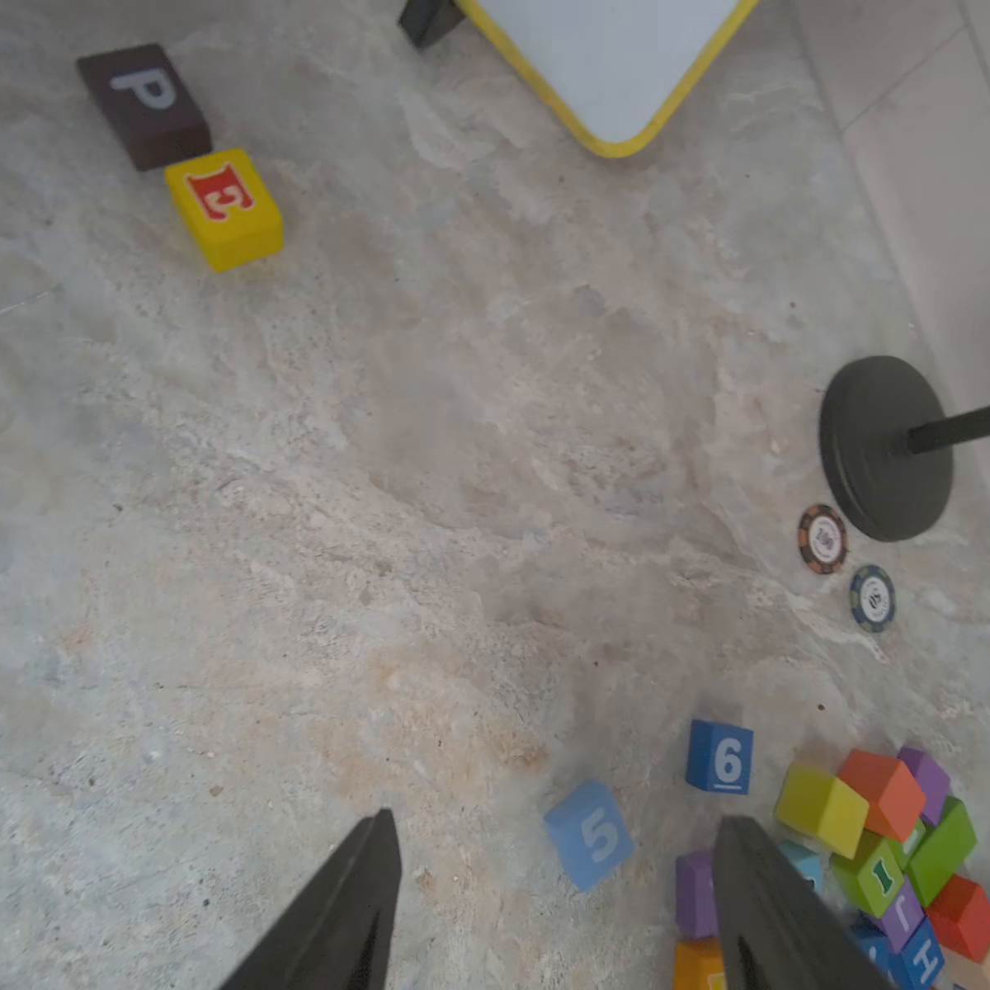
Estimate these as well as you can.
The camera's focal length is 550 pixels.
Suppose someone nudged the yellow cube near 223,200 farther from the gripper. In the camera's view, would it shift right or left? left
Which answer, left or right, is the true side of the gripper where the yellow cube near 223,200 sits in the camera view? left
